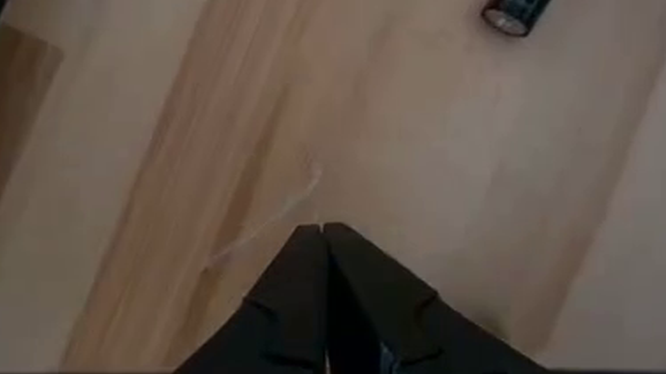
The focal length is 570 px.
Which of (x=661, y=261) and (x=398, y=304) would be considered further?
(x=661, y=261)

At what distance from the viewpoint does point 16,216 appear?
11.3 centimetres

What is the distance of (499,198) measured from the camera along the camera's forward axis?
0.395 feet

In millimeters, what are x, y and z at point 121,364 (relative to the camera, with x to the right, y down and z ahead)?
(-44, 37, 116)

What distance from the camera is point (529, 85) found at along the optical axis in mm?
120

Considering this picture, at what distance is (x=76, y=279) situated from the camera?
0.376 ft

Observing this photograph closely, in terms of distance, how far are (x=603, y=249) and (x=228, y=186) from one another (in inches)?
3.00

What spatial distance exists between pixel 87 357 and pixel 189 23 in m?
0.073

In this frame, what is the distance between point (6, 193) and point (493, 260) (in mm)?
102

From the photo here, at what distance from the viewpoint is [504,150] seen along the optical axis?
0.120m

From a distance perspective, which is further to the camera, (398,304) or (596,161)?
(596,161)

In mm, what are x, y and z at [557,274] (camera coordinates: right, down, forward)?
(44, 17, 122)

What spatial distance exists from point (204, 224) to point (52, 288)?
0.035 m

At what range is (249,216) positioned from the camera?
11.7 centimetres

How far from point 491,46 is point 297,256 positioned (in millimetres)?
62

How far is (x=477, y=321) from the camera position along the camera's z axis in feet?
0.398

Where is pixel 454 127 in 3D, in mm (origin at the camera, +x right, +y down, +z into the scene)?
(24, -12, 119)

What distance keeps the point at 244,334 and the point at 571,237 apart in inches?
3.18

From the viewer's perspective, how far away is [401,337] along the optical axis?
67 millimetres

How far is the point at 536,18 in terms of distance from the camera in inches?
4.44
